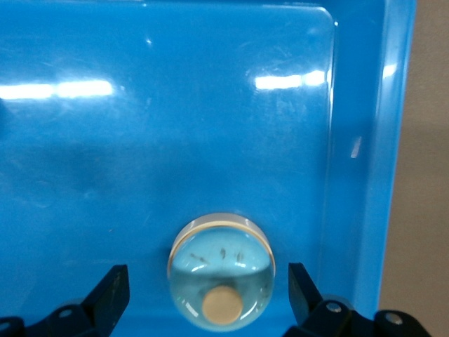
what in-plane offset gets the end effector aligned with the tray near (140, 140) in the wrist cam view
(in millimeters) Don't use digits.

thirty-nine millimetres to the left, then seventy-seven millimetres up

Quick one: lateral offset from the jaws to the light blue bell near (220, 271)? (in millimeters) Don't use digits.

eight millimetres to the right

